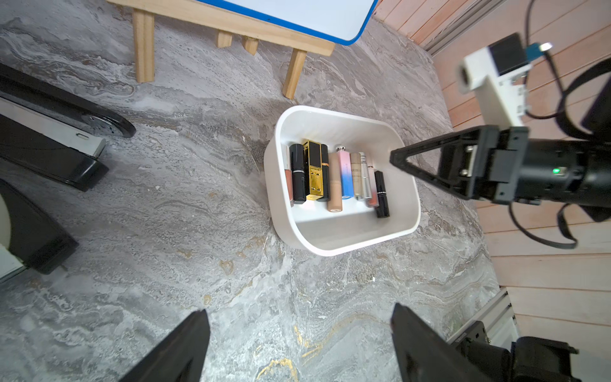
How far into the scene is the white storage box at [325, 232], counting from the camera?
A) 30.3 cm B) 64.5 cm C) 137.4 cm
A
Is the target, the white storage box, left or right of where the fingers are?
A) left B) right
B
